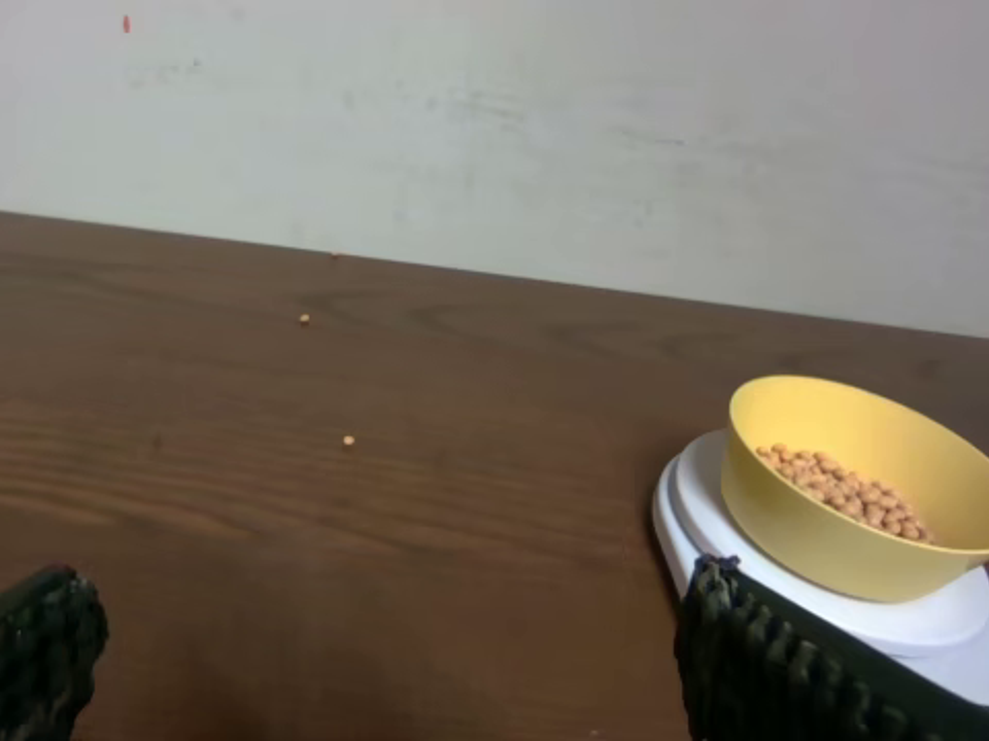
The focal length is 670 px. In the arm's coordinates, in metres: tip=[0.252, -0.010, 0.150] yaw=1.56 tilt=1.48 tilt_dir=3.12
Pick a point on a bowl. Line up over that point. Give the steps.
Bowl: pixel (825, 540)
Going straight down, the gripper lands: below the picture
Offset right in the picture: about 0.188 m
Offset up in the picture: about 0.128 m
Picture right, in the arm's axes = (cos(yaw), sin(yaw)) = (cos(1.56), sin(1.56)) = (0.011, 1.000)
Picture up, in the arm's axes = (-sin(yaw), cos(yaw)) = (-1.000, 0.011)
Move = offset right * picture right + offset up * picture up = 0.188 * (0.011, 1.000) + 0.128 * (-1.000, 0.011) = (-0.126, 0.189) m
Goal = tip + move = (0.252, -0.010) + (-0.126, 0.189) = (0.126, 0.179) m
Length of the move = sqrt((-0.126)^2 + 0.189^2) = 0.227 m
Lined up before moving (within 0.02 m)? 0.227 >= 0.02, so no
